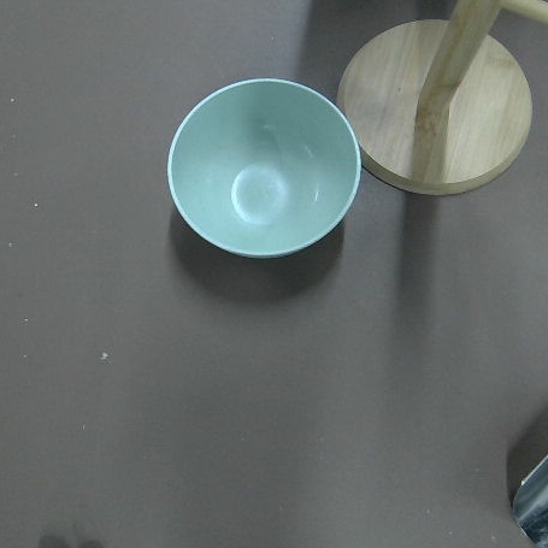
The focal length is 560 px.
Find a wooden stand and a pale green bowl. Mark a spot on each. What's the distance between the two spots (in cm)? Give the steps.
Wooden stand: at (434, 99), depth ≈ 41.3 cm
Pale green bowl: at (265, 159), depth ≈ 43.2 cm
Difference across the image ≈ 13.1 cm
Depth difference = 43.2 − 41.3 = 1.9 cm
Total distance = √(difference across the image² + depth difference²) = √(13.1² + 1.9²) = 13.2 cm
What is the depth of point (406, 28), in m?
0.45
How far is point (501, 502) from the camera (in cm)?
36.9
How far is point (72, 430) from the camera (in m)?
0.40
